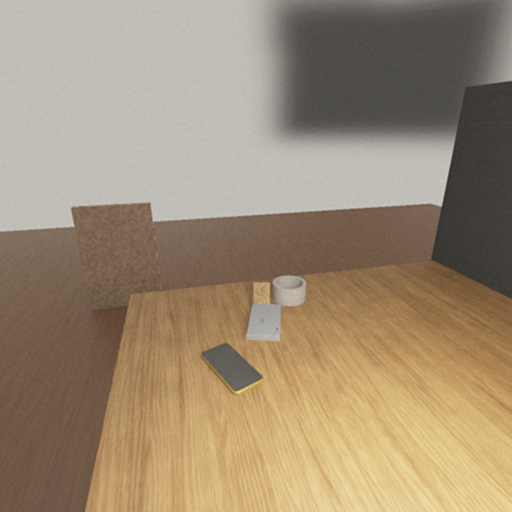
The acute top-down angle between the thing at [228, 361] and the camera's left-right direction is 54 degrees.
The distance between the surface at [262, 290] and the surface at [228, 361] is 27.3 cm.
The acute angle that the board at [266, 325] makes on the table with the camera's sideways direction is 85 degrees.
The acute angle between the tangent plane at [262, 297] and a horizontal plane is 65 degrees.
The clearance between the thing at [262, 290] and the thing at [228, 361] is 19.0 cm.
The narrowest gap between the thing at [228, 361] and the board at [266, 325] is 4.5 cm.
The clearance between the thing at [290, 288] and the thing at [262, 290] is 1.0 cm.
